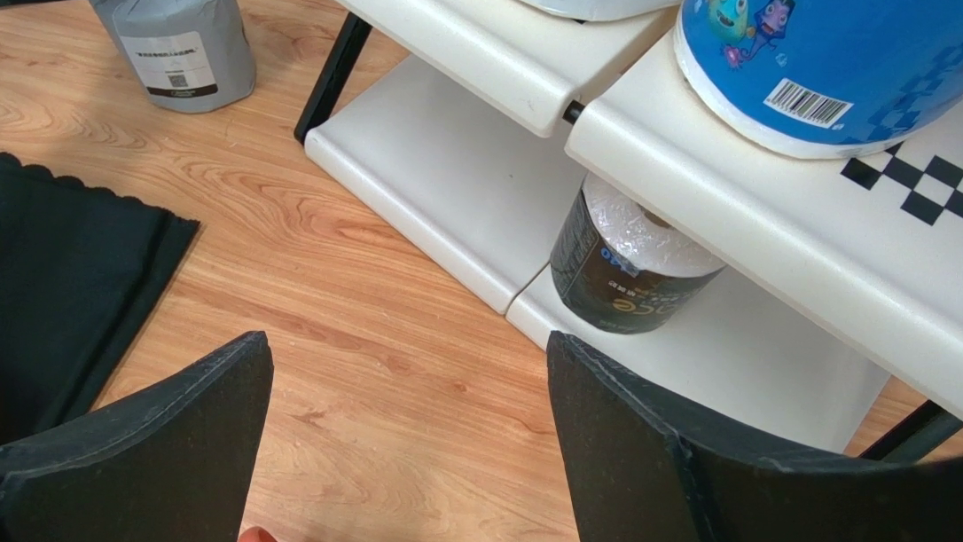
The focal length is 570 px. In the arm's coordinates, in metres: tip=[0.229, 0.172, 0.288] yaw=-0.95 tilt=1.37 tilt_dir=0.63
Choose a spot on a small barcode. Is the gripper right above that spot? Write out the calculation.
Small barcode: pixel (809, 106)
Going straight down, the gripper lands at: (419, 491)
Error right in the picture: about 0.144 m
Error up in the picture: about 0.097 m
Picture right, in the arm's axes = (cos(yaw), sin(yaw)) = (cos(-0.95), sin(-0.95)) = (0.582, -0.813)
Picture up, in the arm's axes = (-sin(yaw), cos(yaw)) = (0.813, 0.582)
Move = error right * picture right + error up * picture up = 0.144 * (0.582, -0.813) + 0.097 * (0.813, 0.582) = (0.163, -0.061) m
New position = tip + move = (0.229, 0.172) + (0.163, -0.061) = (0.392, 0.111) m
Length of the move = sqrt(0.163^2 + (-0.061)^2) = 0.174 m
Lined up (within 0.02 m)? 0.174 >= 0.02, so no
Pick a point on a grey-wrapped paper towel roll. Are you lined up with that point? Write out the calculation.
Grey-wrapped paper towel roll: pixel (631, 268)
Going straight down, the gripper lands at: (419, 491)
Error right in the picture: about 0.125 m
Error up in the picture: about 0.106 m
Picture right, in the arm's axes = (cos(yaw), sin(yaw)) = (cos(-0.95), sin(-0.95)) = (0.582, -0.813)
Picture up, in the arm's axes = (-sin(yaw), cos(yaw)) = (0.813, 0.582)
Move = error right * picture right + error up * picture up = 0.125 * (0.582, -0.813) + 0.106 * (0.813, 0.582) = (0.159, -0.040) m
New position = tip + move = (0.229, 0.172) + (0.159, -0.040) = (0.388, 0.132) m
Length of the move = sqrt(0.159^2 + (-0.040)^2) = 0.164 m
Lined up (within 0.02 m)? 0.164 >= 0.02, so no
